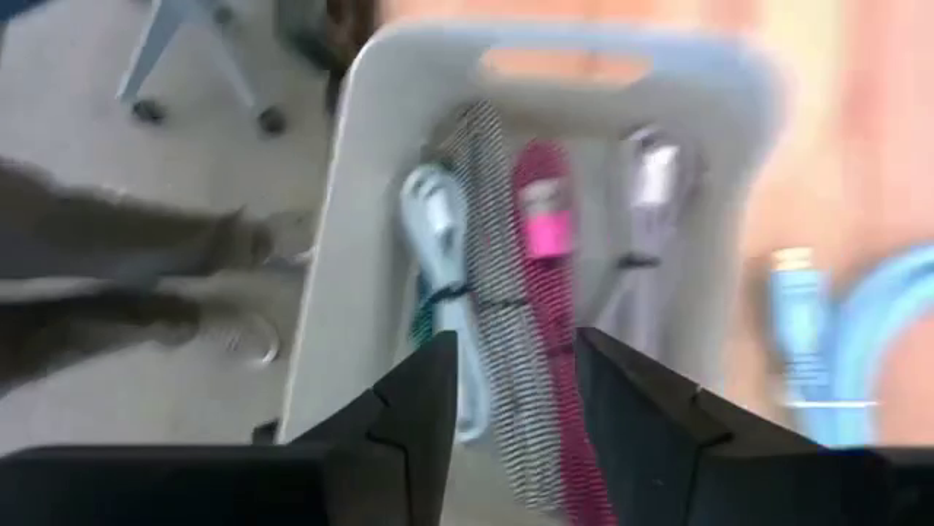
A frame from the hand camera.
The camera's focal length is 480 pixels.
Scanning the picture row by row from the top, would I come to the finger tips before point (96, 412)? Yes.
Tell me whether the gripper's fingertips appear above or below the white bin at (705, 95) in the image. In the image, the gripper's fingertips are below the white bin at (705, 95).
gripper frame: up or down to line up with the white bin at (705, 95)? Go up.
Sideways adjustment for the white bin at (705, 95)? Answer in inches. Estimate: 2.7 inches to the right.
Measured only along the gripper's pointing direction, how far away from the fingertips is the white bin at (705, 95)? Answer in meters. About 0.070 meters, forward only.
